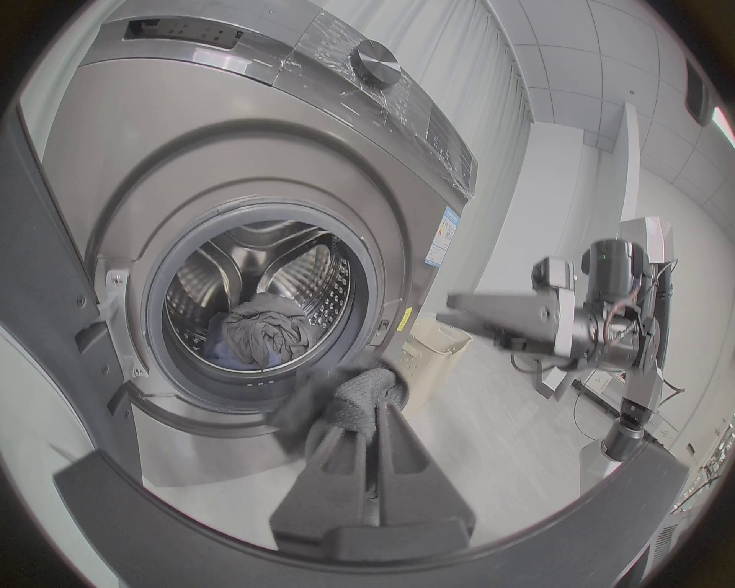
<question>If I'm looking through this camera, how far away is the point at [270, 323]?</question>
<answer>380 millimetres</answer>
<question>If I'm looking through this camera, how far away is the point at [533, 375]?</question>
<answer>1554 millimetres</answer>
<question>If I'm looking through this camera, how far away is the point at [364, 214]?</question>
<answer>247 millimetres</answer>
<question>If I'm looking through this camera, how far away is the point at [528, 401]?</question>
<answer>1090 millimetres</answer>
